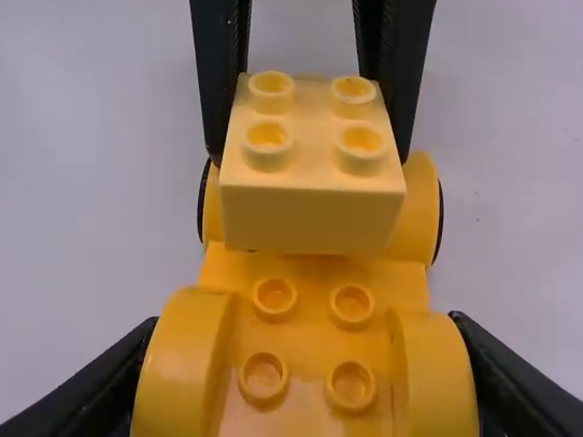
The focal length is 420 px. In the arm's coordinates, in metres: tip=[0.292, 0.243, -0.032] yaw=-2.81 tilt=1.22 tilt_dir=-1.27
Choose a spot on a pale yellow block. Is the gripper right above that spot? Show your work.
Pale yellow block: pixel (313, 213)
Spot straight below the gripper: (303, 338)
Gap right in the picture ≈ 0.000 m
Gap up in the picture ≈ 0.010 m
Picture right, in the arm's axes = (cos(yaw), sin(yaw)) = (cos(-2.81), sin(-2.81)) = (-0.946, -0.326)
Picture up, in the arm's axes = (-sin(yaw), cos(yaw)) = (0.326, -0.946)
Move = gap right × picture right + gap up × picture up = 0.000 × (-0.946, -0.326) + 0.010 × (0.326, -0.946) = (0.003, -0.009) m
Target = tip + move = (0.292, 0.243) + (0.003, -0.009) = (0.295, 0.234) m
Distance to move = √(0.003² + (-0.009)²) = 0.009 m
Lined up (within 0.02 m)? 0.009 < 0.02, so yes
